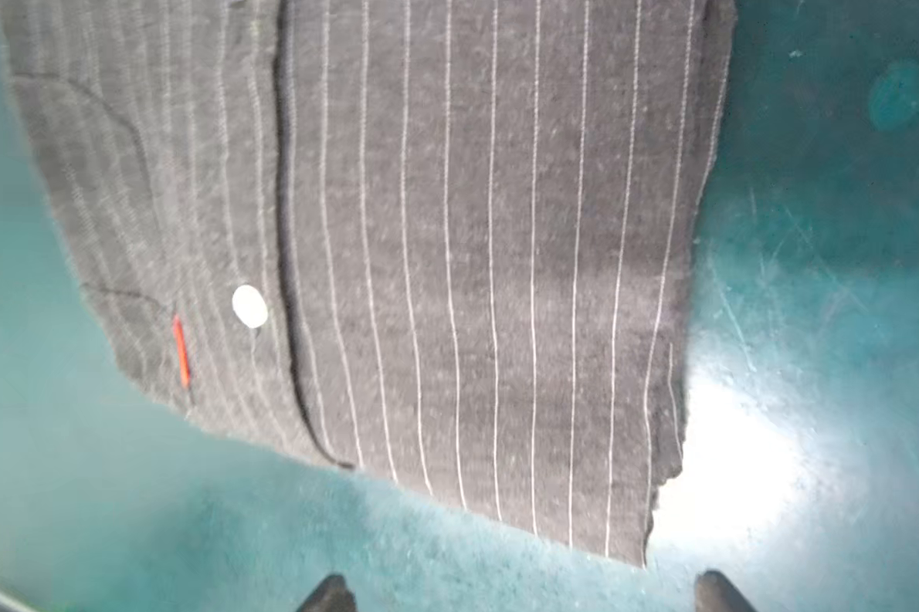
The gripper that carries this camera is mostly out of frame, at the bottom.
[request] In the image seen by the wrist camera, must the arm shift upward or downward to aim at the shirt near (398, 180)?
[reply] Up
[request] Gripper needs to go left or right to reach the shirt near (398, 180)?
[reply] Left
[request] The shirt near (398, 180) is how far from the camera?
[reply] Approximately 5.7 inches
